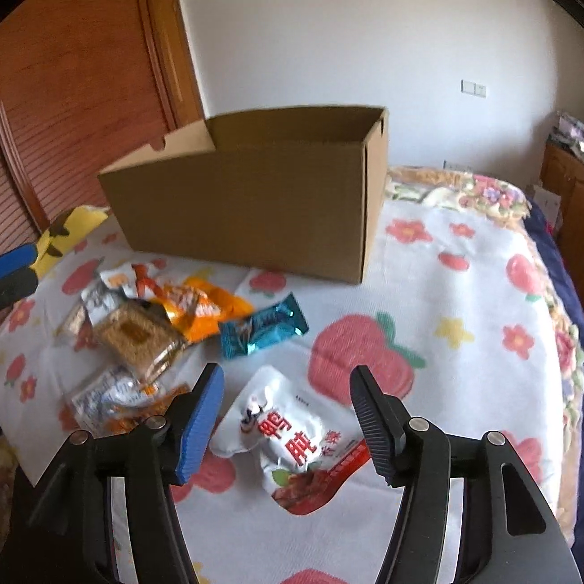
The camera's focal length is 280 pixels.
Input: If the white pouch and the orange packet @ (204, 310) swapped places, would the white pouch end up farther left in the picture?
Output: Yes.
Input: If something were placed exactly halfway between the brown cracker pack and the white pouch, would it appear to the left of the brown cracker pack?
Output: No.
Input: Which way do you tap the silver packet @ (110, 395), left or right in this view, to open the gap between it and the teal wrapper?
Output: Left.
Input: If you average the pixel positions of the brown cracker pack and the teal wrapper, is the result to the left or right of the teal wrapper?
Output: Left.
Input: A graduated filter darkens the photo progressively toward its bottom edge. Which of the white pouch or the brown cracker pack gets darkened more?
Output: The white pouch.
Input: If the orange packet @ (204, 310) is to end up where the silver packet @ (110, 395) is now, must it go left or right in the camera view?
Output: Left.
